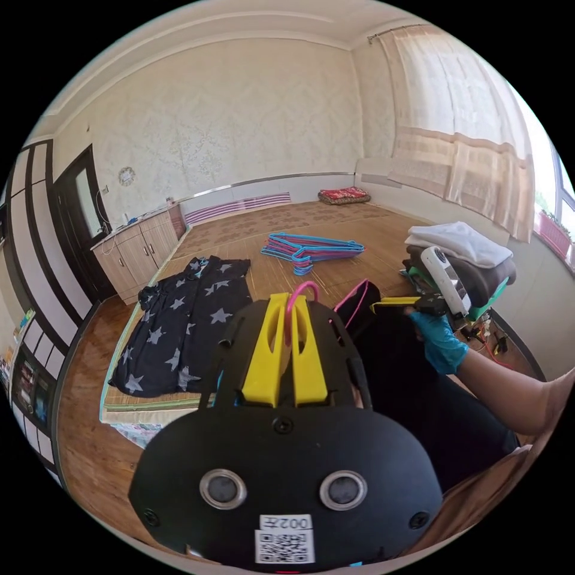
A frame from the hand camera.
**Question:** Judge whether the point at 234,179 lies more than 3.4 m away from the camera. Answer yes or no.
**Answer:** No.

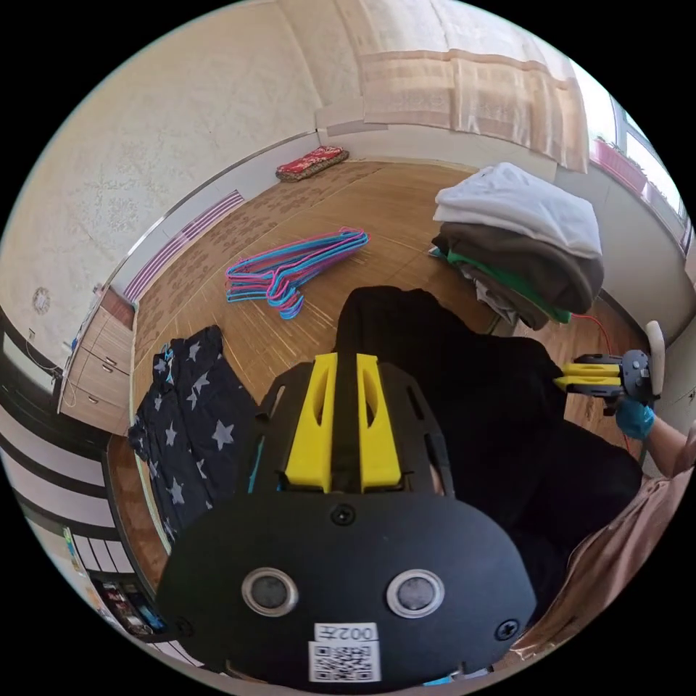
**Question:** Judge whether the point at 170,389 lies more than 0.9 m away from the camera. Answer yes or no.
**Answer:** No.

